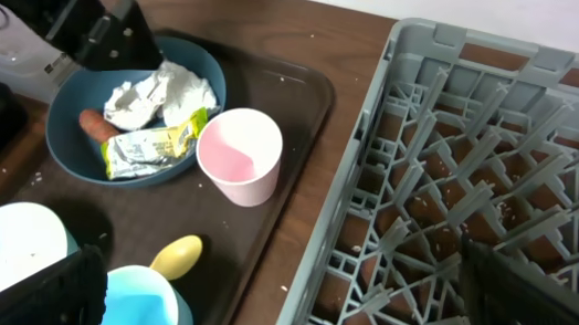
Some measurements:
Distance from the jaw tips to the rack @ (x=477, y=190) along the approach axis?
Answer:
6.6 inches ahead.
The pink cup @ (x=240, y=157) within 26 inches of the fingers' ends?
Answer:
yes
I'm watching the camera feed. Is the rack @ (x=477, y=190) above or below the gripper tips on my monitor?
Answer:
In the picture, the rack @ (x=477, y=190) is above the gripper tips.
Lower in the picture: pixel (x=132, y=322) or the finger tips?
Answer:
Pixel (x=132, y=322) is lower in the picture.
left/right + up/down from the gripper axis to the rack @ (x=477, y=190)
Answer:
Move the gripper 6.2 inches right and 3.0 inches down.
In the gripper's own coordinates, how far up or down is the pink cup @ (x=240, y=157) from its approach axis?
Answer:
Move the gripper 3.7 inches down.
